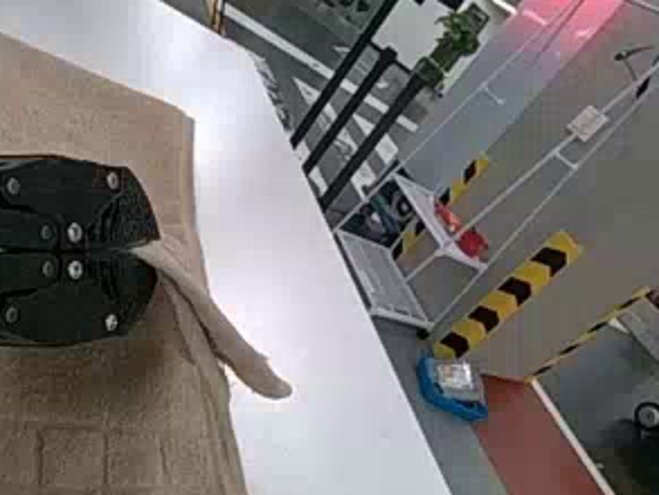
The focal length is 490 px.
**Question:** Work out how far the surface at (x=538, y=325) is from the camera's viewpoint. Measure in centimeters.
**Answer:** Approx. 231.6 centimeters

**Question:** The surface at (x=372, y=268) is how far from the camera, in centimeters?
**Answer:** Approx. 239.7 centimeters

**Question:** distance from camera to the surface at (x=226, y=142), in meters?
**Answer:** Approx. 0.588 meters

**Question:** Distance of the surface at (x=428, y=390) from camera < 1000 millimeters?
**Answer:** No

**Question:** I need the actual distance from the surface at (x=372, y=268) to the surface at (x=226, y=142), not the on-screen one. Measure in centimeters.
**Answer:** Approx. 185.4 centimeters

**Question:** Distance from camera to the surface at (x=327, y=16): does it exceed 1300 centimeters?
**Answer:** No

